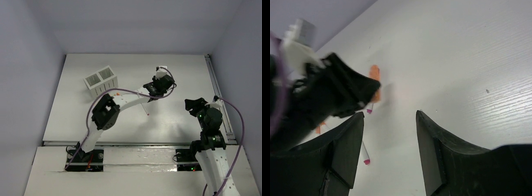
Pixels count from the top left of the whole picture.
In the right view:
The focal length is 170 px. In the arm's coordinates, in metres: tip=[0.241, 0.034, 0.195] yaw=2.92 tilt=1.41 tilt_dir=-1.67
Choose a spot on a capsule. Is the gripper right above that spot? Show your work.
Capsule: at (375, 74)
Where the gripper would land: (459, 145)
Offset right in the picture ≈ -0.173 m
Offset up in the picture ≈ 0.196 m
Picture right, in the arm's axes = (cos(yaw), sin(yaw)) = (cos(2.92), sin(2.92)) = (-0.976, 0.220)
Picture up, in the arm's axes = (-sin(yaw), cos(yaw)) = (-0.220, -0.976)
Move = offset right × picture right + offset up × picture up = -0.173 × (-0.976, 0.220) + 0.196 × (-0.220, -0.976) = (0.126, -0.229) m
Goal = tip + move = (0.241, 0.034) + (0.126, -0.229) = (0.367, -0.195) m
Length of the move = √(0.126² + (-0.229)²) = 0.261 m
Lined up (within 0.02 m)? 0.261 ≥ 0.02, so no
